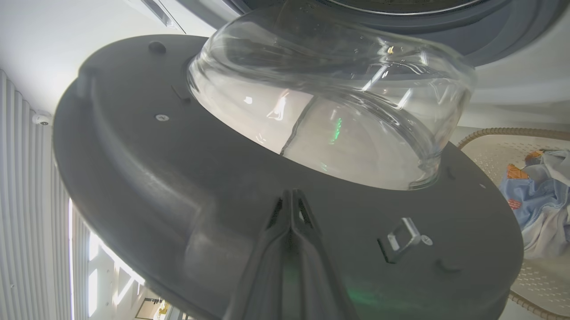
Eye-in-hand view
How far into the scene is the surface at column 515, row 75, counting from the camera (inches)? Around 9.7 in.
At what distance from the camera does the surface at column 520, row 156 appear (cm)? It's about 35.2 cm away.
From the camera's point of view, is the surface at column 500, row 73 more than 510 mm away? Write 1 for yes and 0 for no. 0
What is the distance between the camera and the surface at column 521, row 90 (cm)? Depth: 26.5 cm.
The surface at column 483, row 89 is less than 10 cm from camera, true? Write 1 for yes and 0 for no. 0
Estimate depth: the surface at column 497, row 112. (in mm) The depth is 347 mm.
